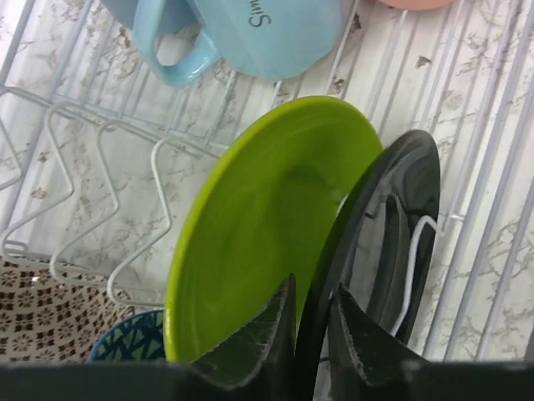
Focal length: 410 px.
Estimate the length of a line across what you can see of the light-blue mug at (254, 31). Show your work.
Physical size ≈ 11.0 cm
Opposite edges: (133, 31), (339, 31)
Size in pixels = 339 - 133 = 206 px
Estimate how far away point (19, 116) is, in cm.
28.4
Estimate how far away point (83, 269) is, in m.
0.245
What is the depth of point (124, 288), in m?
0.245
